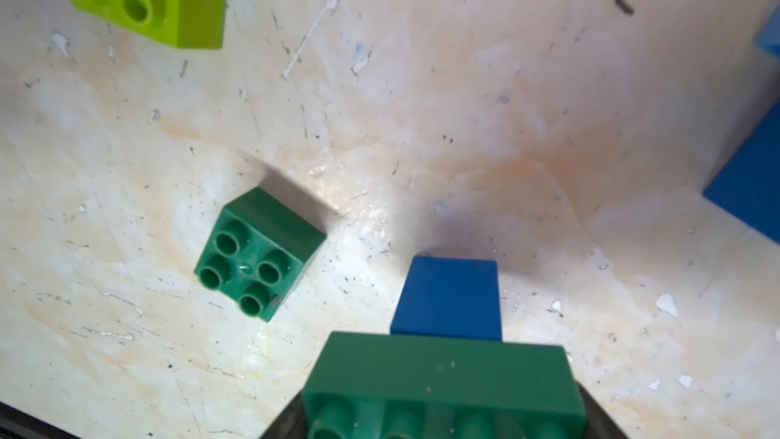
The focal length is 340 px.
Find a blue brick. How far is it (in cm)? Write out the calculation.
Location: (449, 297)
Opposite edges: (400, 294), (499, 300)
Apparent span = sqrt((499 - 400)**2 + (300 - 294)**2) = 99 px
Physical span ~ 3.1 cm
Distance = focal length * physical span / apparent span = 340 * 3.1 / 99 = 10.6 cm
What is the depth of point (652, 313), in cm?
12.8
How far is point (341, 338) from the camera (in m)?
0.093
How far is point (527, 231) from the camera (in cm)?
12.3
